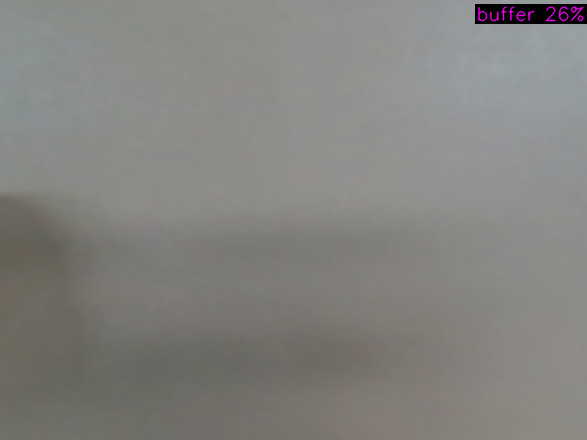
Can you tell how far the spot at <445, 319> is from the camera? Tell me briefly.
Depth: 58.6 centimetres.
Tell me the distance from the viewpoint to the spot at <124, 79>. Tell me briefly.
About 61.9 centimetres from the camera.
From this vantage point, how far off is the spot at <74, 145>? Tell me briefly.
Its depth is about 63.6 centimetres.
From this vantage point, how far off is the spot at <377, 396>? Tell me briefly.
It's roughly 60.8 centimetres from the lens.
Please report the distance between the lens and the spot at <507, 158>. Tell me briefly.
About 55.8 centimetres from the camera.
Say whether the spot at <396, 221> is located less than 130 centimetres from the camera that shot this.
Yes.
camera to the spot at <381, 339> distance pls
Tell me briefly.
It's about 60.1 centimetres away.
